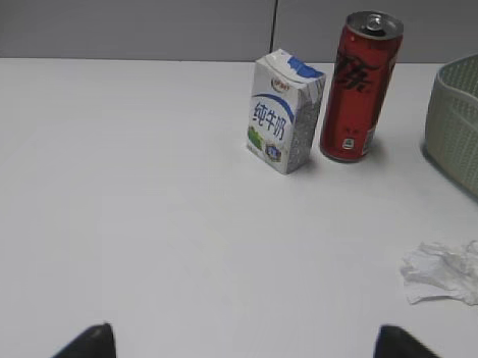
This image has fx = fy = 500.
- How long is the milk carton at (287, 87) at its longest point (inches)? Roughly is fine. Don't use digits.
- four inches
- How wide is the milk carton at (287, 87) where the fingers would close on it (inches)? Roughly is fine. Don't use digits.
- three inches
- Between the milk carton at (287, 87) and the paper at (475, 272), what's the distance (inches)? Roughly is fine. Don't use digits.
- nine inches
